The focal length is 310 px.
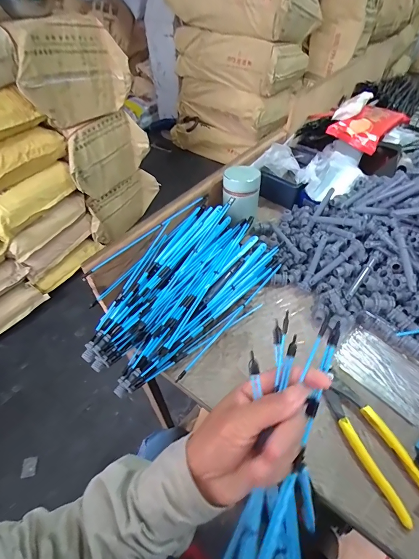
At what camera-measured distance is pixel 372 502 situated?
1.054 ft

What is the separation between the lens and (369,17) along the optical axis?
1822 mm

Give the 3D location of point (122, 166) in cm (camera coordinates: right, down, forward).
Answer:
(-41.4, -53.8, 150.0)

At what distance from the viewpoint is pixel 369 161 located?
79.6 cm

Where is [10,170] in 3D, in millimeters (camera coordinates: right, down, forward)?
(-736, -402, 1163)

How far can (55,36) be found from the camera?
3.395 ft

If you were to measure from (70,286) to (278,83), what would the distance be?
155.5 cm

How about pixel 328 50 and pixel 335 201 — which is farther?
pixel 328 50

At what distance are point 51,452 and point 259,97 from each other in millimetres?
1996

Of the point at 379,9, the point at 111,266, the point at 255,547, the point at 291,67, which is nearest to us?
the point at 255,547

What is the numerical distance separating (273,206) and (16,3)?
3.840 ft

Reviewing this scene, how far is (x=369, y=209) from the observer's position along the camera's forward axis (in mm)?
523

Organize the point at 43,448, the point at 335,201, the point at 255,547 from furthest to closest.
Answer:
the point at 43,448
the point at 335,201
the point at 255,547

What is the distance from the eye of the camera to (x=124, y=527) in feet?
0.801

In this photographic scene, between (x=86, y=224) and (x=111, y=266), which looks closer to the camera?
(x=111, y=266)

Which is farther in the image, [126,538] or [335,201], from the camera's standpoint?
[335,201]

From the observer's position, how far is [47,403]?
1191 mm

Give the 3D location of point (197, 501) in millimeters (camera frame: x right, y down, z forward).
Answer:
(-9, 170, 241)

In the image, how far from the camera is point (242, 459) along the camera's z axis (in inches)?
9.42

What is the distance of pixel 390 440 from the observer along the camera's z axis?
35.0cm

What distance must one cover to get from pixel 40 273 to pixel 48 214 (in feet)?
0.855

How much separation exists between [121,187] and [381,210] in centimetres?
134.5

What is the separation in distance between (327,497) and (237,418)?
7.03 inches
